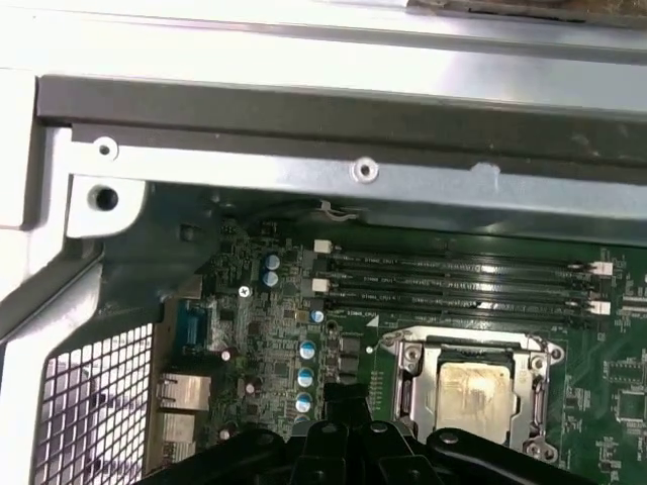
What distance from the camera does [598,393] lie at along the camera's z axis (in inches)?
8.74

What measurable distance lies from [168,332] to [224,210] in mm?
72

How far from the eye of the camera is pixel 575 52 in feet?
0.825

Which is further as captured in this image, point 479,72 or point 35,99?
point 479,72

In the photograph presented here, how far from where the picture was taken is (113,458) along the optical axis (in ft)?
0.517

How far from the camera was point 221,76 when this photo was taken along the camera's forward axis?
25.2 cm

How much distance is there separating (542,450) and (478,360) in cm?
6.0

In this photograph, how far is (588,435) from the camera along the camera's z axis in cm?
22.1

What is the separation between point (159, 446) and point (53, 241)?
157mm

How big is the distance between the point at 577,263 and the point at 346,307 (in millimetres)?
130

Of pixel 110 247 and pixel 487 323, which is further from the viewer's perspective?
pixel 487 323

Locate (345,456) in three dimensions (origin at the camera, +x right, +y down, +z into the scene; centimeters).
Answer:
(0.6, 5.1, 9.7)

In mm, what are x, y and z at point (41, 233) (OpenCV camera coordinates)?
(-55, -3, 78)

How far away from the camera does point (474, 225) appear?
20.9cm

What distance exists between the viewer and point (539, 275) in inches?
8.72

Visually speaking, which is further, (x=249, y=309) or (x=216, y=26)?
(x=216, y=26)

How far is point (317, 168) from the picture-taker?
76mm

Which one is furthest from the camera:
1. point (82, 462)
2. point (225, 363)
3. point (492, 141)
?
point (225, 363)

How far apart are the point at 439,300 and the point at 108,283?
6.75 inches

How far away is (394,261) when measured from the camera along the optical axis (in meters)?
0.223

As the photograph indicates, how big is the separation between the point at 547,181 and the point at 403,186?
0.027 metres

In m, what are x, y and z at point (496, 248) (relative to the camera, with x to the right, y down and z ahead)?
(0.098, 0.001, 0.223)

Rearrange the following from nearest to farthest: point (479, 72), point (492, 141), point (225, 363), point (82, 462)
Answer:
point (492, 141) < point (82, 462) < point (225, 363) < point (479, 72)
